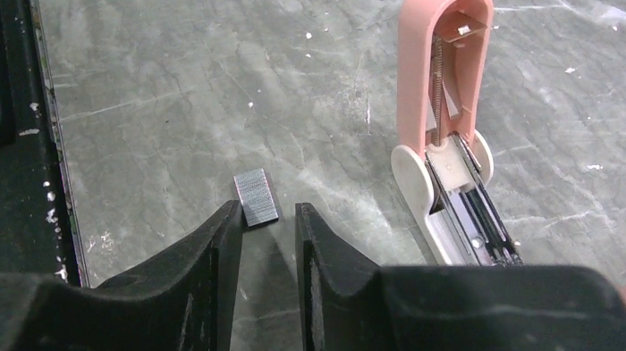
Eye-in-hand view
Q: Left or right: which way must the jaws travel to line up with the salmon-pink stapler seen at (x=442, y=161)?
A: That's right.
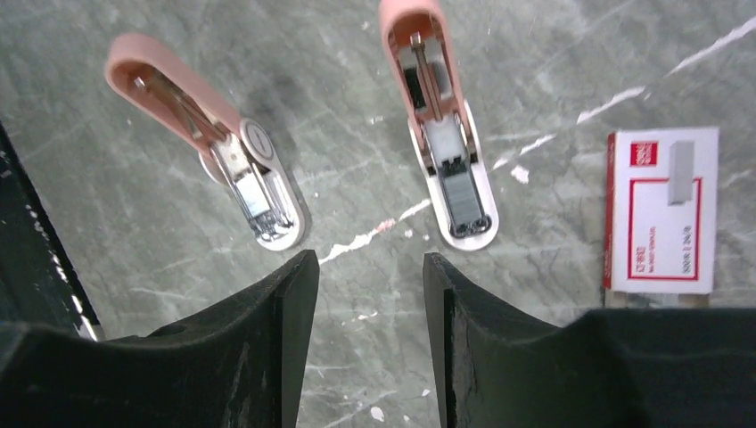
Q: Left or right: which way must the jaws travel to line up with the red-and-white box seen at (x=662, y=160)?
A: That's right.
